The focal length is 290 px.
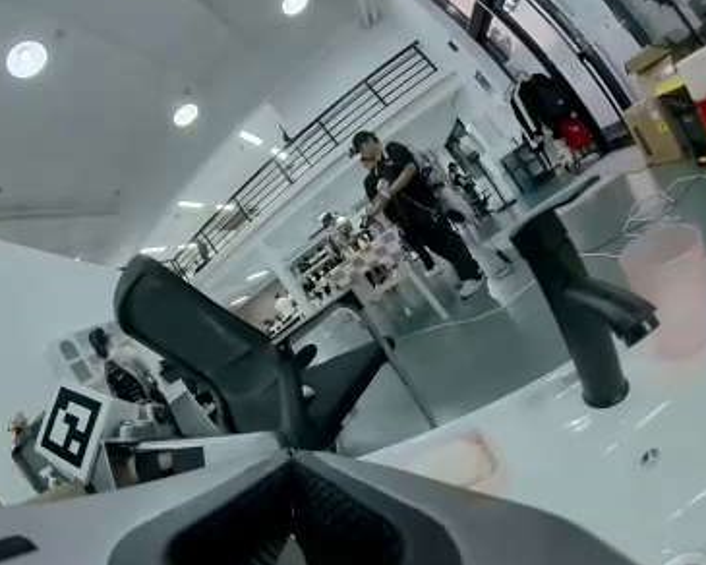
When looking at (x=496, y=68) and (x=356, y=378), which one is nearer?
(x=356, y=378)

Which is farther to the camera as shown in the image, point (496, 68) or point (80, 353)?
point (496, 68)

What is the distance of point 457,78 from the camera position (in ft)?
16.599

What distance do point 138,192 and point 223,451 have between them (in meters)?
8.166

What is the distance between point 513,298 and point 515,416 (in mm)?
1688

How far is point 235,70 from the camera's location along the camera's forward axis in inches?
198.96

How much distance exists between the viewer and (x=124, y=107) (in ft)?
13.653

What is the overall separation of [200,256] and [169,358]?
7.287m

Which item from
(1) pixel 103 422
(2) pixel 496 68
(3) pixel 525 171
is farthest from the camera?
(3) pixel 525 171

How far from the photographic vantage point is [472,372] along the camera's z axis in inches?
52.39

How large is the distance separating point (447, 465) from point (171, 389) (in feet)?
11.817

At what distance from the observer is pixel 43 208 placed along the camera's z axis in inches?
169.14

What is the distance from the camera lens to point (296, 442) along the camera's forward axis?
1.951 feet

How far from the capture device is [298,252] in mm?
6709

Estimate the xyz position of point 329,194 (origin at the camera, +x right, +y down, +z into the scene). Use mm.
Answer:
(-470, -1911, 6257)

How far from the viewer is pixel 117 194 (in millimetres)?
5616

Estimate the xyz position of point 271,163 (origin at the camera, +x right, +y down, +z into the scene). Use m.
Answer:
(-1.789, -2.771, 6.359)

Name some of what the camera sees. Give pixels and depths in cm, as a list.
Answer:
- soap [453, 459]: 27.6 cm
